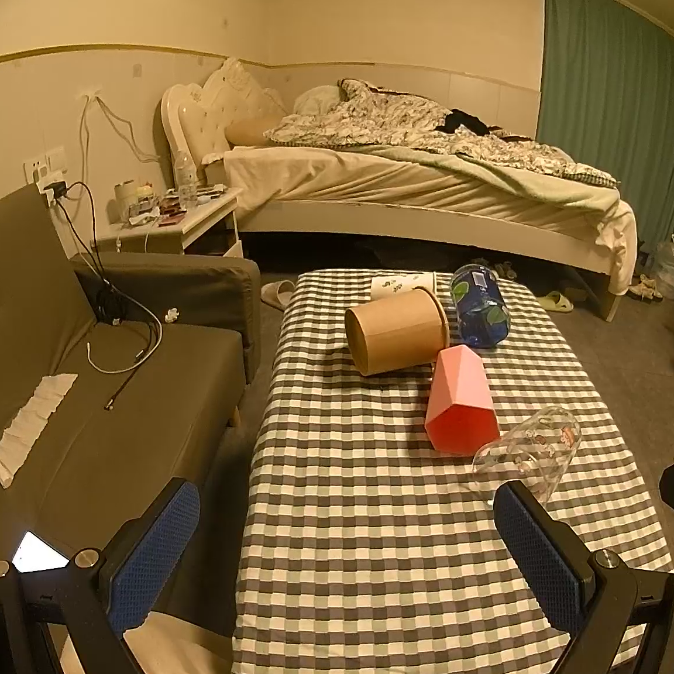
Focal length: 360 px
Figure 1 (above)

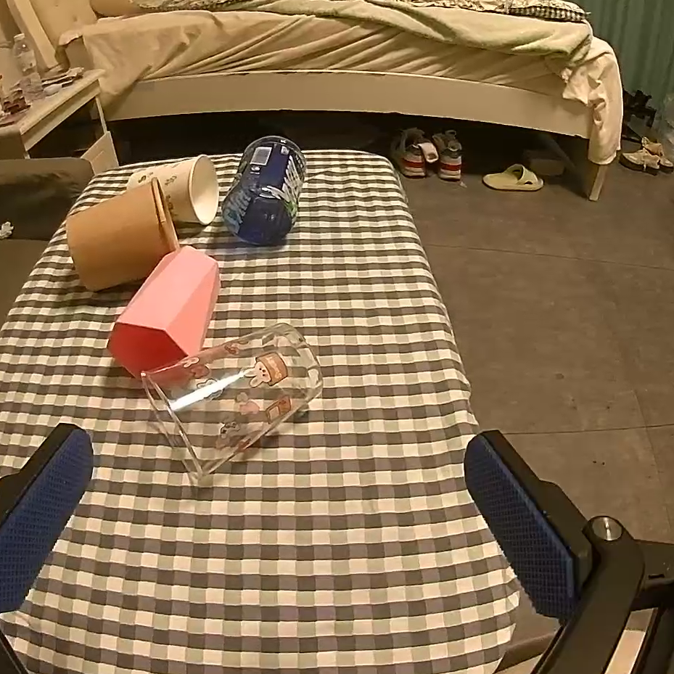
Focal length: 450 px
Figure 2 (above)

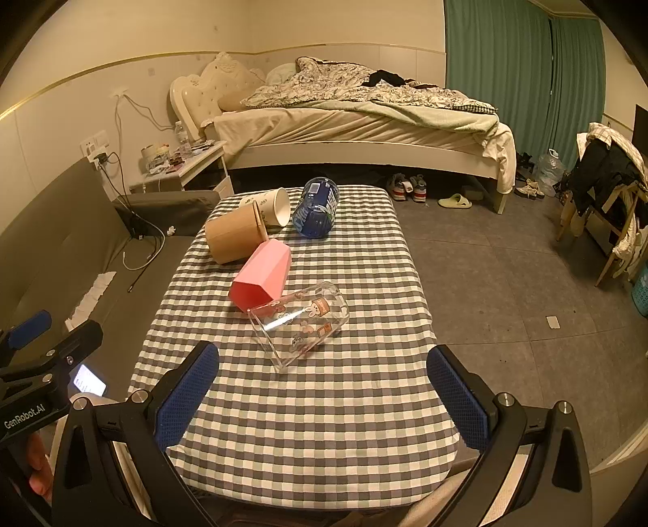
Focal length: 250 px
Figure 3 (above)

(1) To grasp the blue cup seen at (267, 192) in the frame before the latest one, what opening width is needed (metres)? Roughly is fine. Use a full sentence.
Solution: To grasp the blue cup seen at (267, 192) in the frame before the latest one, the gripper must open about 0.07 metres.
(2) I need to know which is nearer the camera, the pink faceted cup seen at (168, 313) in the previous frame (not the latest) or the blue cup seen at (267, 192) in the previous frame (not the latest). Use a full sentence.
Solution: Of the blue cup seen at (267, 192) in the previous frame (not the latest) and the pink faceted cup seen at (168, 313) in the previous frame (not the latest), the one nearer the lens is the pink faceted cup.
